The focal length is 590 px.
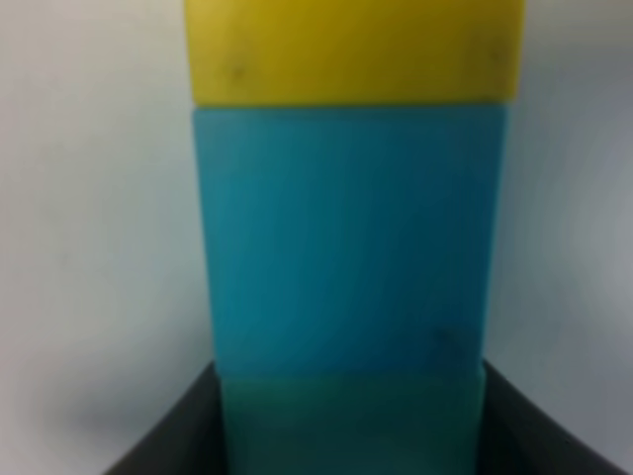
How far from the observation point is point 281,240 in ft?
0.295

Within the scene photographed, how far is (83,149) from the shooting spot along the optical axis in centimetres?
10.7

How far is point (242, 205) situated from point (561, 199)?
65 mm

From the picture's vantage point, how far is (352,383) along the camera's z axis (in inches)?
3.86

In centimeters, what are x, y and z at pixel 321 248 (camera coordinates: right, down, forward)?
(0.1, 0.1, 9.0)

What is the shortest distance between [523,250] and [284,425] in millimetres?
58

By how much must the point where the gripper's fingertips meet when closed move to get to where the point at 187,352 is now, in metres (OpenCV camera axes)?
(-0.031, -0.008, 0.003)

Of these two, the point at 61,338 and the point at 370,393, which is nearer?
the point at 370,393

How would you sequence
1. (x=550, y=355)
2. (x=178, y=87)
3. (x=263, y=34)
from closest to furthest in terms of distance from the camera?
(x=263, y=34)
(x=178, y=87)
(x=550, y=355)

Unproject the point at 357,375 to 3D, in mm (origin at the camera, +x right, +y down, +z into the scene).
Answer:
(7, 22, 97)

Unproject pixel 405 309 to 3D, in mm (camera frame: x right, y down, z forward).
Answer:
(14, 11, 94)

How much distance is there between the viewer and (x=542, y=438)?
0.092 m

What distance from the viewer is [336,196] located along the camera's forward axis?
0.087 metres

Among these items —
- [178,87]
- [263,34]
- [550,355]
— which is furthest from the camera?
[550,355]

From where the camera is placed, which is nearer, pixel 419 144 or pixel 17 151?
pixel 419 144

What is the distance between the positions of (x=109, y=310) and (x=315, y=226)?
5.3 centimetres

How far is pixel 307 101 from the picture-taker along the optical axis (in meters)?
0.082

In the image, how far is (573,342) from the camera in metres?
0.129

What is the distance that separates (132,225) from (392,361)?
55mm

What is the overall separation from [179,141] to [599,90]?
7.7 cm

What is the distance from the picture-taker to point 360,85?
0.268ft

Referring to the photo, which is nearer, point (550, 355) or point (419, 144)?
point (419, 144)

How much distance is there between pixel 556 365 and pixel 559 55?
0.065 meters

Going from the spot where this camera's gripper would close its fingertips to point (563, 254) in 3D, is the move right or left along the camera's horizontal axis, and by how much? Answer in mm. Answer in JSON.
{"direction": "right", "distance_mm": 46}

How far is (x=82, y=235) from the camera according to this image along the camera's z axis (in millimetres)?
113

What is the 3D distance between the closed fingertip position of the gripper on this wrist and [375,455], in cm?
1.9
